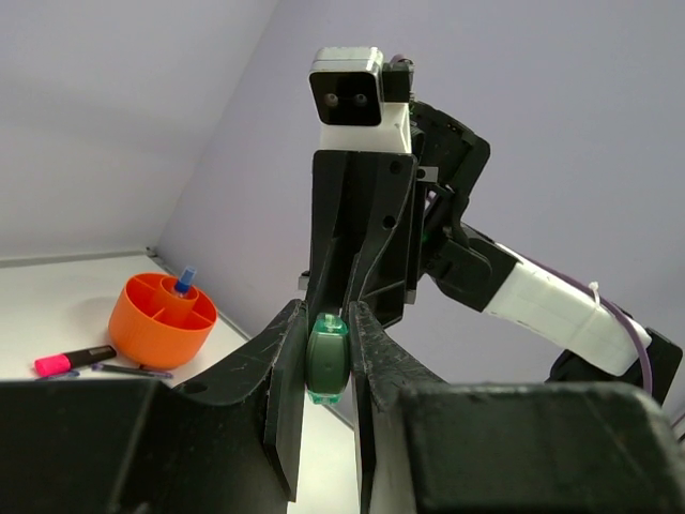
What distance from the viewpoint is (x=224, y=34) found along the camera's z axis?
772 millimetres

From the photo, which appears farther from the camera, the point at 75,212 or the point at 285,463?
the point at 75,212

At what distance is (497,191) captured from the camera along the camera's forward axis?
73.1 centimetres

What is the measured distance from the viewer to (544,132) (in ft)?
2.279

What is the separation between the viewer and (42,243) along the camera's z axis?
735mm

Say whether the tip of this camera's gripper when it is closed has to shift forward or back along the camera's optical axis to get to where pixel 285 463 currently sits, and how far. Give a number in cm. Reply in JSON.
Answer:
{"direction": "back", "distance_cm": 8.4}

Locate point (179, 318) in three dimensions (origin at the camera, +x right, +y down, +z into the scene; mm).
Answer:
(-257, 86, 646)

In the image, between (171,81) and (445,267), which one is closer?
(445,267)

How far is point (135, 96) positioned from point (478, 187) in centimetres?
61.2

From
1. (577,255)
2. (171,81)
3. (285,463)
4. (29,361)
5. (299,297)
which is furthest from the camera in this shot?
(299,297)

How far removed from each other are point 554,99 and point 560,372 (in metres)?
0.459

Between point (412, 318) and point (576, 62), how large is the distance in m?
0.514

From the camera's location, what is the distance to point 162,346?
61.3 centimetres

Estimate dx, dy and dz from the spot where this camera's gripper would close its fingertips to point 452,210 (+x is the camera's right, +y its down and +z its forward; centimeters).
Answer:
(9.1, -5.8, 18.5)

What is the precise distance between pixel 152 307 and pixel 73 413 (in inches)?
26.20

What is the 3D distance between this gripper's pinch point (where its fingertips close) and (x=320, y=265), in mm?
76

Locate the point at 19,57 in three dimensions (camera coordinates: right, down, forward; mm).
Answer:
(-420, -265, 535)

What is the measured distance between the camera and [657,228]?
0.653 m

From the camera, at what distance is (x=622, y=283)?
0.679m

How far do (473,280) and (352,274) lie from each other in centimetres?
16.6

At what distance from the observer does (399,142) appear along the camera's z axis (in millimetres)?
258

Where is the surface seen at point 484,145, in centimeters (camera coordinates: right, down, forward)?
(10.8, -9.2, 32.4)

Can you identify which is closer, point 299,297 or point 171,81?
point 171,81

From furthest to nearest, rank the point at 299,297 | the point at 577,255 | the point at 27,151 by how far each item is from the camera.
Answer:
the point at 299,297 → the point at 577,255 → the point at 27,151

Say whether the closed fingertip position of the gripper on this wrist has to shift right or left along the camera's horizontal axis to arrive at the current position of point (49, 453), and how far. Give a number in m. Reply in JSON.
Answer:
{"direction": "left", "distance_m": 0.016}

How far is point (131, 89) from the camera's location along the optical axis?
690mm

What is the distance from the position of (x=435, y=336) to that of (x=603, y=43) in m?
0.559
